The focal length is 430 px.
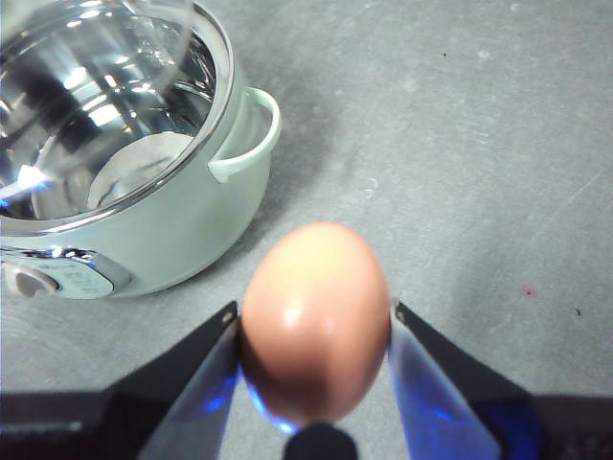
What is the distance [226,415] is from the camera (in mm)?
111

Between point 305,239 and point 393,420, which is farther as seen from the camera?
point 393,420

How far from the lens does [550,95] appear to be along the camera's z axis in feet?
1.414

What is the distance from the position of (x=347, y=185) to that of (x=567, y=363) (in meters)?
0.230

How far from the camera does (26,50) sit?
357mm

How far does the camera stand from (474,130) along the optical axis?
16.68 inches

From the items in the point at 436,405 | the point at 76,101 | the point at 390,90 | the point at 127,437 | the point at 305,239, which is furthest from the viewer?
the point at 390,90

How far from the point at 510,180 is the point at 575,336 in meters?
0.143

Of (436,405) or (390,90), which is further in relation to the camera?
(390,90)

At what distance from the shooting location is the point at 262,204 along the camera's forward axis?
41.6 cm

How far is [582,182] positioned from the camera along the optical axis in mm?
383

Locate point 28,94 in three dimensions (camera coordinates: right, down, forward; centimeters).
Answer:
(-24.5, -11.5, 37.1)

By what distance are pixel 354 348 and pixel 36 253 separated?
0.841 feet

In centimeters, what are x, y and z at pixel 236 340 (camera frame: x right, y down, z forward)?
(-2.1, 3.0, 11.5)

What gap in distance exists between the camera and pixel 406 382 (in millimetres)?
108

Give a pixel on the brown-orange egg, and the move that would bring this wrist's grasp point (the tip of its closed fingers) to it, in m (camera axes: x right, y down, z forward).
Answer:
(316,321), offset (0.001, -0.003, -0.029)

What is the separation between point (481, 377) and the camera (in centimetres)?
8.6

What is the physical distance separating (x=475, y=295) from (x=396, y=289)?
0.063 m
